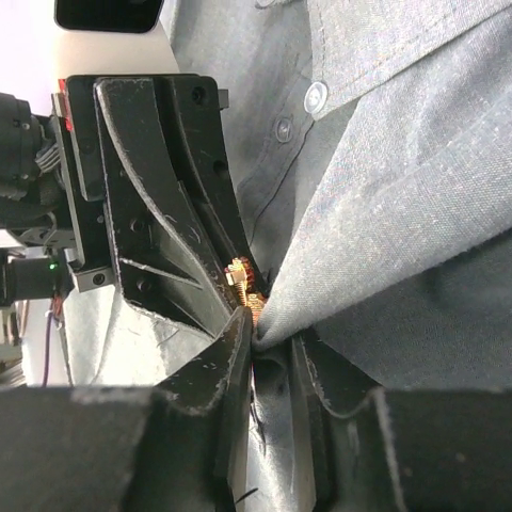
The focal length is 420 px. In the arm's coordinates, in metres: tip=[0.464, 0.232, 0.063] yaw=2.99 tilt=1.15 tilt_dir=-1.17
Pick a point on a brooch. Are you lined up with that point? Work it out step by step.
Brooch: at (244, 288)
Going straight down, the gripper lands at: (339, 307)
Error right in the picture ≈ -0.009 m
Error up in the picture ≈ 0.009 m
Picture right, in the arm's axes = (cos(yaw), sin(yaw)) = (cos(2.99), sin(2.99)) = (-0.989, 0.151)
Picture up, in the arm's axes = (-sin(yaw), cos(yaw)) = (-0.151, -0.989)
Move = error right × picture right + error up × picture up = -0.009 × (-0.989, 0.151) + 0.009 × (-0.151, -0.989) = (0.008, -0.010) m
New position = tip + move = (0.464, 0.232) + (0.008, -0.010) = (0.472, 0.222) m
Distance to move = √(0.008² + (-0.010)²) = 0.013 m
Lined up (within 0.02 m)? 0.013 < 0.02, so yes
